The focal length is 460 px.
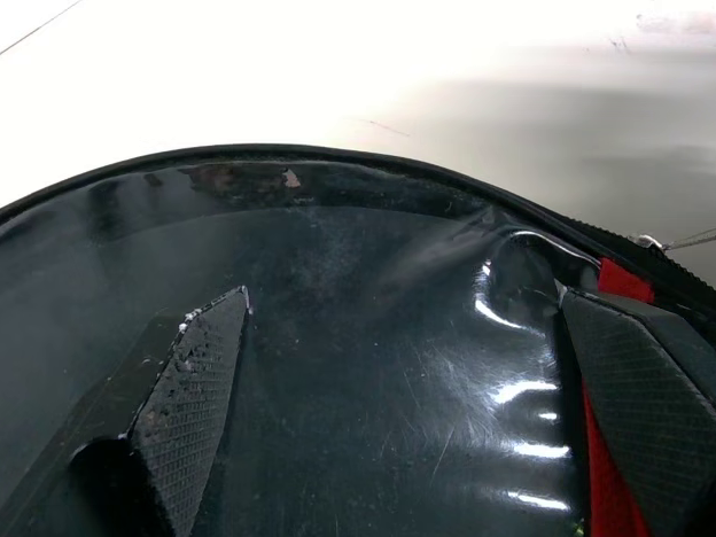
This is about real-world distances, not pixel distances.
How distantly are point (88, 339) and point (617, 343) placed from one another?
11.7 cm

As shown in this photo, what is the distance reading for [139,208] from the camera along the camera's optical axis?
129 mm

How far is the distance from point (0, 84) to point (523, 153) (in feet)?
0.733

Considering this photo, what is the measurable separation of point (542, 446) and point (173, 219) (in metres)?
0.109

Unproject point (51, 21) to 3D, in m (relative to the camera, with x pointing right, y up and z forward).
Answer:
(-0.162, 0.131, 0.236)

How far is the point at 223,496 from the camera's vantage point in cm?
8.6

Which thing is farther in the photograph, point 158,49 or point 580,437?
point 158,49

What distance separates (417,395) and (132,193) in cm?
9.7

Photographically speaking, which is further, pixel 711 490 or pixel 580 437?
pixel 580 437

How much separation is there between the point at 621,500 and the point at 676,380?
0.029 m

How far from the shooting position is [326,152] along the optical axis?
123 mm

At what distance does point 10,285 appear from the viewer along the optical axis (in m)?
0.119

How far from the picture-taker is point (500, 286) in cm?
10.7

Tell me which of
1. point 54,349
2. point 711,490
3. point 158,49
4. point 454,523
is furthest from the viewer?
point 158,49

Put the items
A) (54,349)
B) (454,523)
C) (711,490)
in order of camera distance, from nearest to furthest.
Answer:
(711,490)
(454,523)
(54,349)

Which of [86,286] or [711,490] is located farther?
[86,286]

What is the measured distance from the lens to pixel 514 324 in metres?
0.104

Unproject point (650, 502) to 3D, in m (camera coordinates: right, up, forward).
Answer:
(0.046, -0.037, 0.069)

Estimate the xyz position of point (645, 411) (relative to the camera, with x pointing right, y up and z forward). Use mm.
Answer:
(45, -23, 70)

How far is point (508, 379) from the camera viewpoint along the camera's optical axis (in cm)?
9.8

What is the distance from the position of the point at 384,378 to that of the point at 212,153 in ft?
0.260

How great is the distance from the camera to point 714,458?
0.186 ft

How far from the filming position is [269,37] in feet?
0.717
